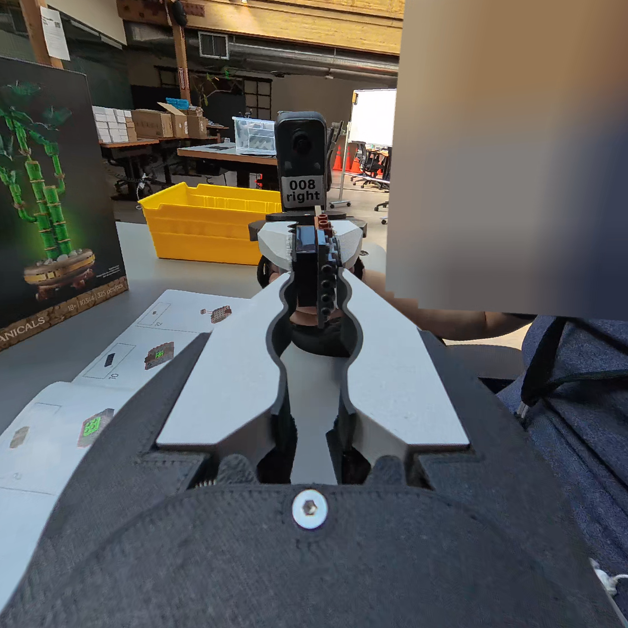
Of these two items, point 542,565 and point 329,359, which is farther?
point 329,359

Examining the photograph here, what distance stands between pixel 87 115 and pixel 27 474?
0.353 metres

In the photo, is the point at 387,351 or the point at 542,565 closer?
the point at 542,565

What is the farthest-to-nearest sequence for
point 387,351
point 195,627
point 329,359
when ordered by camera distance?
point 329,359, point 387,351, point 195,627

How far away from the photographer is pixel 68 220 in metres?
0.342

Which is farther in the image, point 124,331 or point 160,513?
point 124,331

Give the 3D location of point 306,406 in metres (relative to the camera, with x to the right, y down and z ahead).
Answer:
(-0.008, 0.088, 0.296)

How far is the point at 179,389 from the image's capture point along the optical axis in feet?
0.256

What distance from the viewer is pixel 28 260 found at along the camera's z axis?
31.7cm

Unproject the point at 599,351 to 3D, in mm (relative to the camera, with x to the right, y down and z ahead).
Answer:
(239, 30, 250)

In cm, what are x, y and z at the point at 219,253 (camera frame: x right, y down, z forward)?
(-17.5, -11.4, 55.0)

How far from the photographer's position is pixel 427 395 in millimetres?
74

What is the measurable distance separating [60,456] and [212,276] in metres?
0.331

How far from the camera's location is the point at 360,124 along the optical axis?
12.579 feet

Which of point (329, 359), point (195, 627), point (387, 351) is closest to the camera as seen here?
point (195, 627)

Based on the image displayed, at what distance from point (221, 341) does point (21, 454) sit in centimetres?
24.8

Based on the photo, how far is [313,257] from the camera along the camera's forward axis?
5.53 inches

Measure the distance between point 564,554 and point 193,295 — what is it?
18.28 inches

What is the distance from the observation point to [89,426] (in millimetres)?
247

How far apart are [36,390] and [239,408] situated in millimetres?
323

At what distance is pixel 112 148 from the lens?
8.840ft

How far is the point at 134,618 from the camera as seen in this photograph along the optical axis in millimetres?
42

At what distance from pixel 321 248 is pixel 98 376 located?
0.291m
